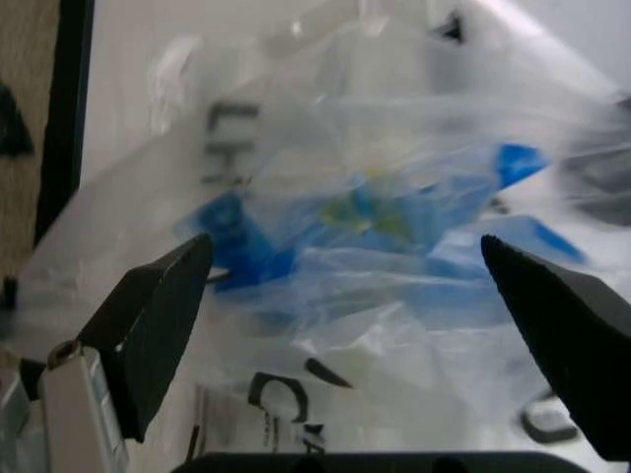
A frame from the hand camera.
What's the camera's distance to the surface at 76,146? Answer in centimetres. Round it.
~37 cm.
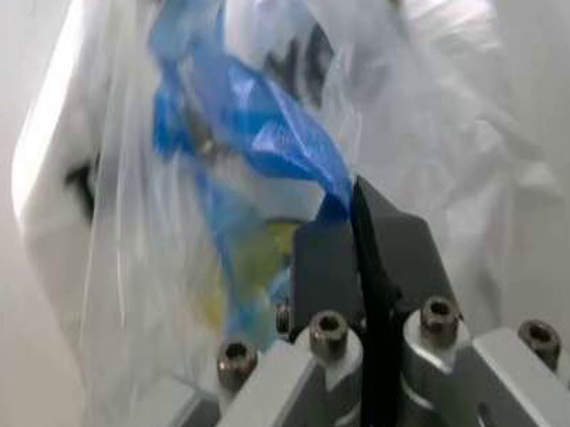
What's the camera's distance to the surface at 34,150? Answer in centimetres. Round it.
~32 cm.
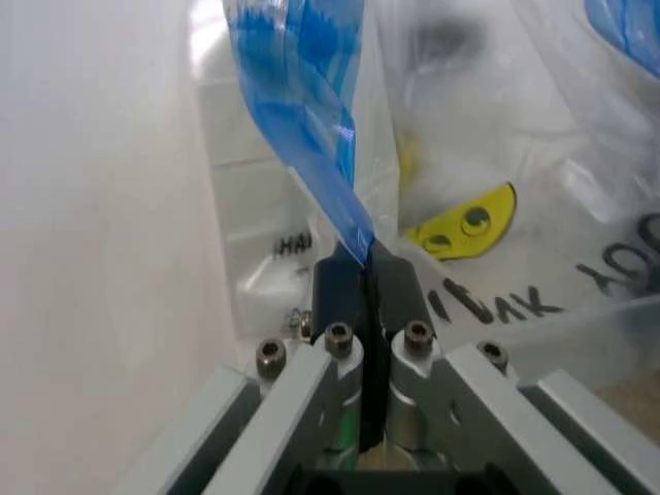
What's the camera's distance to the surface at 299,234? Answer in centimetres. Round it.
~37 cm.
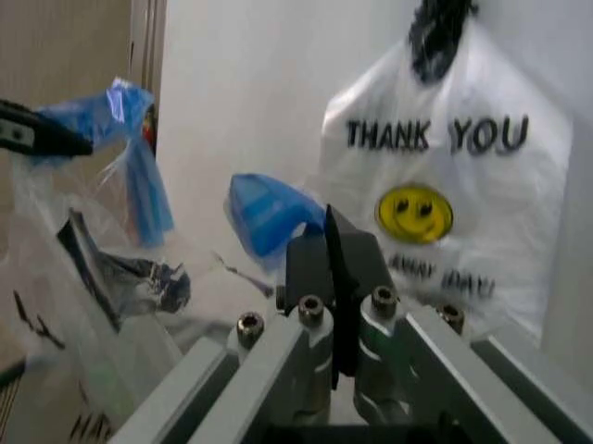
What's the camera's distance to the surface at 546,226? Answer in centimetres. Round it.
~32 cm.
